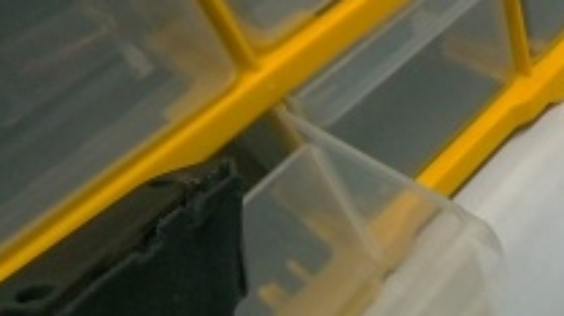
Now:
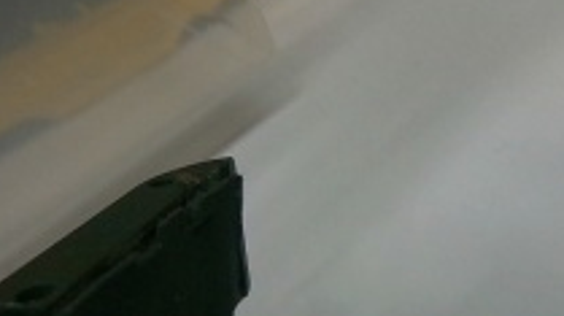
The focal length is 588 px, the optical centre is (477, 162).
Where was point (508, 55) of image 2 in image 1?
out of view
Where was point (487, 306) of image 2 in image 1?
out of view
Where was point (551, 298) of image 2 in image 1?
out of view
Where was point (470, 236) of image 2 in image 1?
out of view
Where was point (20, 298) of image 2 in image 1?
on the gripper
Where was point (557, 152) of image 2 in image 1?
out of view
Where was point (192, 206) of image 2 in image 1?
on the gripper
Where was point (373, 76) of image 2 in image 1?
out of view
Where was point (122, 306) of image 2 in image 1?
on the gripper
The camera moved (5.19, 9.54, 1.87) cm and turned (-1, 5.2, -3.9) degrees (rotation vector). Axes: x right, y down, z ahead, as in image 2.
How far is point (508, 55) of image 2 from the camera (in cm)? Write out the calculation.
Match in image 1: out of view, so can't triangulate
Depth ≈ 22.1 cm
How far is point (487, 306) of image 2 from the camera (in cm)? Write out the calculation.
Match in image 1: out of view, so can't triangulate
Depth ≈ 15.4 cm
